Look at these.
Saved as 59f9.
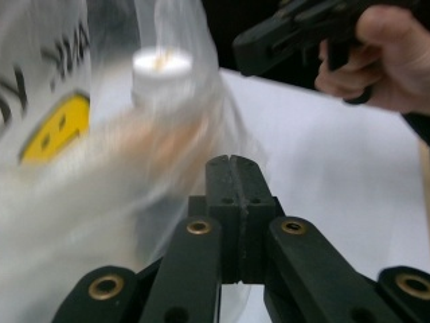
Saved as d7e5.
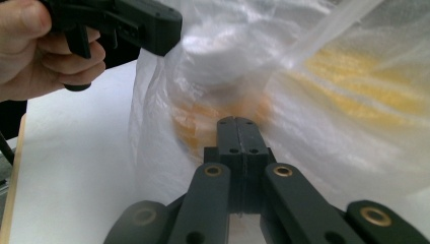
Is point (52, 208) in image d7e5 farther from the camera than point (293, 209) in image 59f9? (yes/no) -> No.
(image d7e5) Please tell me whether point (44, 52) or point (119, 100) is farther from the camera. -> Point (119, 100).
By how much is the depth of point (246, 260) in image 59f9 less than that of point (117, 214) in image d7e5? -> 5.5 inches.
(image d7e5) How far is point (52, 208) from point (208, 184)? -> 10.0 inches.
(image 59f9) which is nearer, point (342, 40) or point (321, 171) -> Point (342, 40).
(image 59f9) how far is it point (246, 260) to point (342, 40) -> 7.2 inches.
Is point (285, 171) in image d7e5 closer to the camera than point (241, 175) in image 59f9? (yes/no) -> Yes.
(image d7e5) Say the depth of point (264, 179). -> 2.8 inches.
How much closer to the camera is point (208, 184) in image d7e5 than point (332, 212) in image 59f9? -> 9.2 inches.
